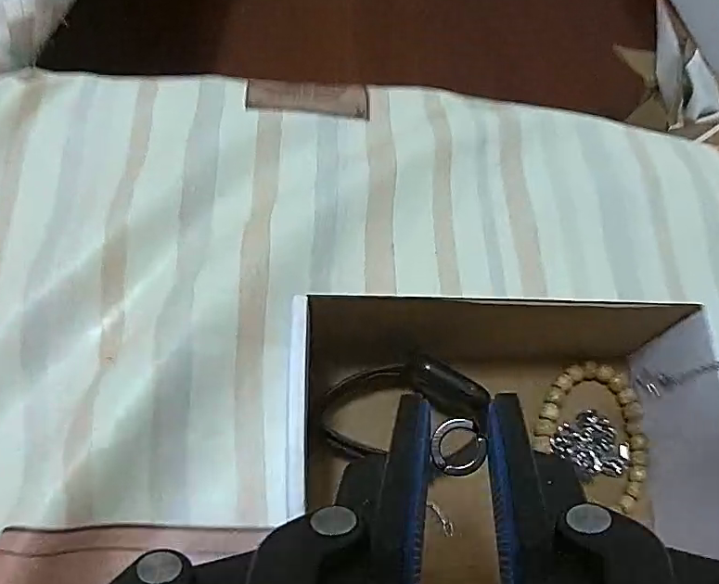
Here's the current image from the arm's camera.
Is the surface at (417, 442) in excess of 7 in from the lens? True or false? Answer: false
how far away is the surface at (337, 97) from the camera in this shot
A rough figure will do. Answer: Along the camera's viewing axis, the surface at (337, 97) is 13 in out.
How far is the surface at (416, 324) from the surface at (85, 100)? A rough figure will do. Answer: The surface at (416, 324) and the surface at (85, 100) are 10 in apart.
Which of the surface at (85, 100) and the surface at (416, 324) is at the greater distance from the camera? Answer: Between the surface at (85, 100) and the surface at (416, 324), the more distant from the lens is the surface at (85, 100).
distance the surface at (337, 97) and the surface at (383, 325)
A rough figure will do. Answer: The estimated distance from the surface at (383, 325) to the surface at (337, 97) is 7 in.
